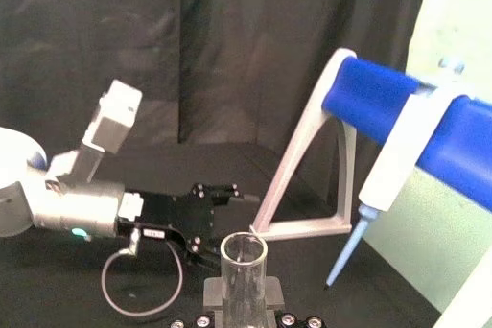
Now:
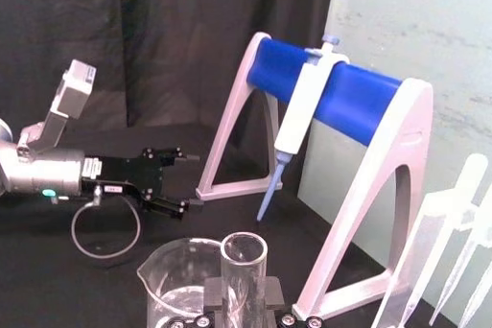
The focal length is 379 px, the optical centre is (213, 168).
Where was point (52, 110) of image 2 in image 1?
[85, 142]
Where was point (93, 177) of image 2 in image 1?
[131, 219]
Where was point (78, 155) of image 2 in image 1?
[116, 191]
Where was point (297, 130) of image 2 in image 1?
[393, 181]
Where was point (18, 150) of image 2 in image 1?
[47, 183]
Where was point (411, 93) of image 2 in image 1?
out of view
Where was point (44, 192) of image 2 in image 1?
[74, 231]
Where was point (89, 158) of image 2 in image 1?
[129, 194]
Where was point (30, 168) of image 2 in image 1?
[59, 203]
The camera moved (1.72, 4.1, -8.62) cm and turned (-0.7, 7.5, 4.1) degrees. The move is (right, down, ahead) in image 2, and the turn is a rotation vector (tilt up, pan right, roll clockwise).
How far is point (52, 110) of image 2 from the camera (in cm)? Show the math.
Match in image 1: (85, 142)
Lens distortion: small
Corrected for the turn = (85, 142) rotated by (0.7, -7.5, -4.1) degrees = (25, 147)
Parallax in y = 147 - 110 = 37 px
Pixels from centre = 147 - 168 = -21 px
Depth = (focal length * move down - pixels from centre * move ahead) / parallax = (379 * 4.1 - (-21) * (-8.62)) / 37 = (1553.9 - 181.02) / 37 = 1372.88 / 37 = 37.1 cm
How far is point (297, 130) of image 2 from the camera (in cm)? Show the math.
Match in image 1: (393, 181)
Lens distortion: small
Corrected for the turn = (393, 181) rotated by (0.7, -7.5, -4.1) degrees = (336, 165)
Parallax in x = 336 - 297 = 39 px
Pixels from centre = 336 - 213 = 123 px
Depth = (focal length * move right - pixels from centre * move ahead) / parallax = (379 * 1.72 - 123 * (-8.62)) / 39 = (651.88 - (-1060.26)) / 39 = 1712.14 / 39 = 43.9 cm
